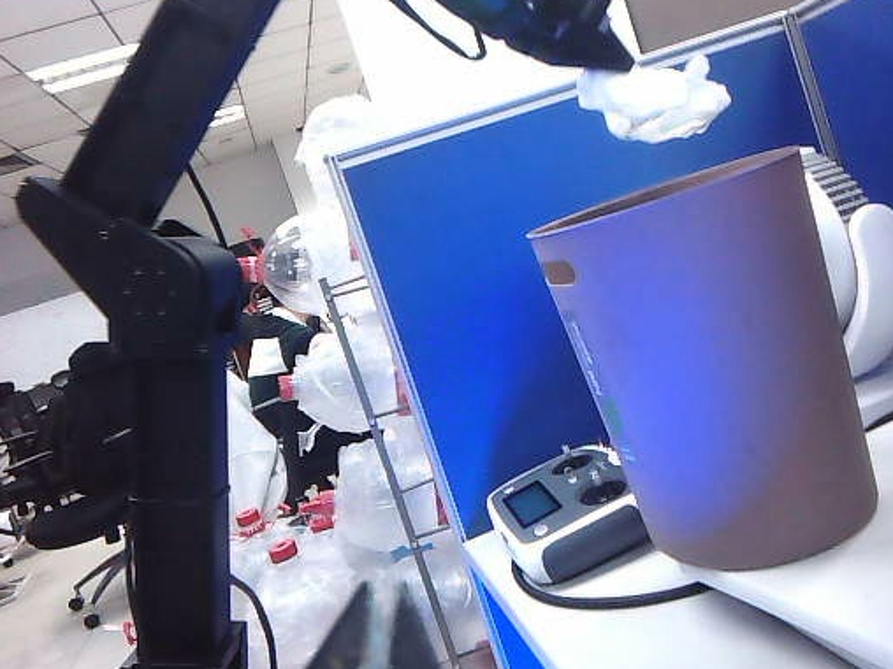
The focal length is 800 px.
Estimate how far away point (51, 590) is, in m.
3.624
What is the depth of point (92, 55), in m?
4.470
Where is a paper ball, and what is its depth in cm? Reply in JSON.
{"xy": [654, 100], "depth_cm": 53.4}
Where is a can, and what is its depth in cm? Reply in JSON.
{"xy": [711, 364], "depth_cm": 50.9}
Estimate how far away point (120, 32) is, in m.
4.436
